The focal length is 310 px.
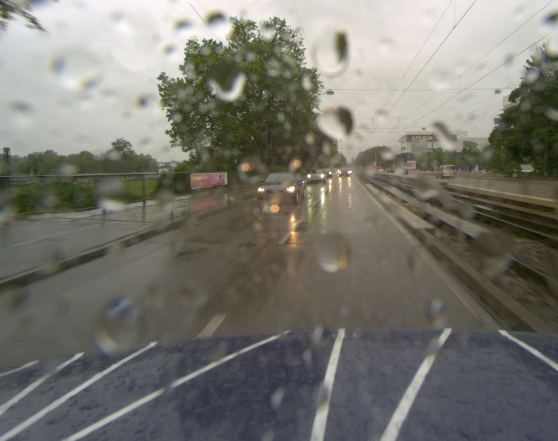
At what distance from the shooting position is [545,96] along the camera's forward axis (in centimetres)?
2623

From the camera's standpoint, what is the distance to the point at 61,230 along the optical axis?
9102 mm

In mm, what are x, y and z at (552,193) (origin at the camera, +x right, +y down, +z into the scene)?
(13675, -1164, 13371)

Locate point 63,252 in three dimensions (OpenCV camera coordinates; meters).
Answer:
(-3.97, 0.52, 7.14)

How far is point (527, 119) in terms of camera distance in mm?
27630

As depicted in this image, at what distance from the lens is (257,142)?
44582 millimetres

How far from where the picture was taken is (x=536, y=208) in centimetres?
995

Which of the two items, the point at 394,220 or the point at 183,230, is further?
the point at 183,230

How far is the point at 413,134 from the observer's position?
64143 mm

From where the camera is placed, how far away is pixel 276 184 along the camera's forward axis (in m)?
13.0

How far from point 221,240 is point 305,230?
2035mm

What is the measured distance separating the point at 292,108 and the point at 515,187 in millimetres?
20151

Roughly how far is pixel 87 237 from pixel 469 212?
1052 centimetres

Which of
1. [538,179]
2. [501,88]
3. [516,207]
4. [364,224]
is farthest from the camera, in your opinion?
[538,179]

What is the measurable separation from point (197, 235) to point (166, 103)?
2463 cm

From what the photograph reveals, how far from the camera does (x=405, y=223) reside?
739cm

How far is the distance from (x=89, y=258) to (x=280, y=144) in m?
48.9

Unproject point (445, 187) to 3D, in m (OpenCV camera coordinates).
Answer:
(11.72, -2.21, 20.21)

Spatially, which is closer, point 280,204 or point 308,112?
point 280,204

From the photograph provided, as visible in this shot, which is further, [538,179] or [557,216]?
[538,179]

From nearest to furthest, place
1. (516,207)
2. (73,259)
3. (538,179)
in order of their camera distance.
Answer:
(73,259), (516,207), (538,179)

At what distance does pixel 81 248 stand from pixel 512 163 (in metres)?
81.6

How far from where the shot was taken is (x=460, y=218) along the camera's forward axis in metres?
9.36
